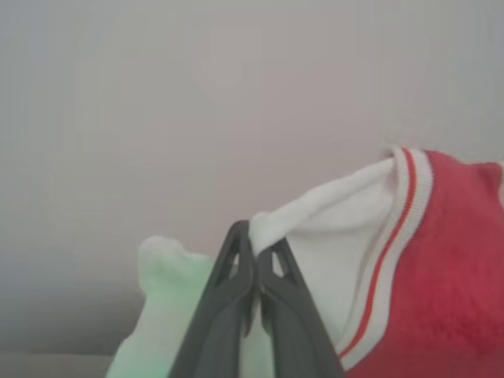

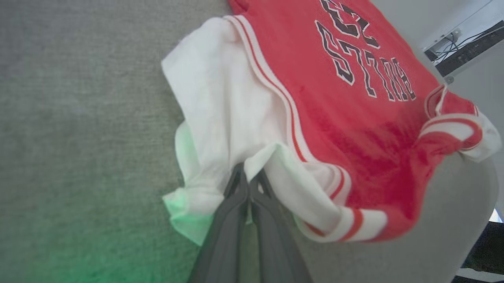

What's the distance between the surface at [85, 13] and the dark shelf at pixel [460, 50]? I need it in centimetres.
178.3
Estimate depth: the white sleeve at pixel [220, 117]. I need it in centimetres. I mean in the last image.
9.3
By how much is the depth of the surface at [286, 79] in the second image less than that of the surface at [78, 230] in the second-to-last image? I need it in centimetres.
23.3
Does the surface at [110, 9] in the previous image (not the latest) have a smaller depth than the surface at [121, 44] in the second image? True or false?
false
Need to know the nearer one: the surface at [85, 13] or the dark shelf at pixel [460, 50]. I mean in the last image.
surface at [85, 13]
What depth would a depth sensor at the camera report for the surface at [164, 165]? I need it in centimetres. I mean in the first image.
33.9
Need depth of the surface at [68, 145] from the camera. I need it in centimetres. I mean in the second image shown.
7.2
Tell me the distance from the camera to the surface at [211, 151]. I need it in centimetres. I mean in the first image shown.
33.7
